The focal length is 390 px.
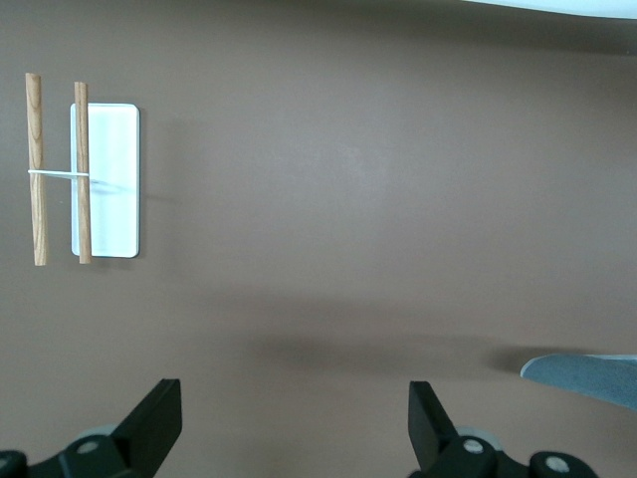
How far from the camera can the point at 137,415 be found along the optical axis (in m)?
0.12

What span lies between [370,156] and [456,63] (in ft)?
0.62

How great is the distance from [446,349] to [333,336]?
17.8cm

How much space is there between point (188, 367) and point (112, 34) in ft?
1.75

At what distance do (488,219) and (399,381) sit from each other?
0.949 ft

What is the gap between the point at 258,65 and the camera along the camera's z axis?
58.5 cm

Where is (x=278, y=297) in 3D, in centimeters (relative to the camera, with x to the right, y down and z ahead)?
(-6.8, 8.5, 60.9)

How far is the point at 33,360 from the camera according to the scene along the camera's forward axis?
24.72 inches

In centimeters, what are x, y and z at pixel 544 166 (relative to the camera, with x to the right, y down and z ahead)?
(34.0, -11.6, 58.2)

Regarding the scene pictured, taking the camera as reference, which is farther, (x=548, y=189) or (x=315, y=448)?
(x=315, y=448)

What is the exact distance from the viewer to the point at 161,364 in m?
0.62

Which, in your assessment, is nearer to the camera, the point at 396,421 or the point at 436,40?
the point at 436,40

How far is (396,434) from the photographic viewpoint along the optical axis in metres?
0.62

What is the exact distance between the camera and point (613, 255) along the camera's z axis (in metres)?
0.59

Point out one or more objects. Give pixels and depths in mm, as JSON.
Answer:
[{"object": "rack", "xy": [105, 180], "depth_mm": 602}]

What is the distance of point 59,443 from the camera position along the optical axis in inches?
24.99

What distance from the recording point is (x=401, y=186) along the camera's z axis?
1.941 feet
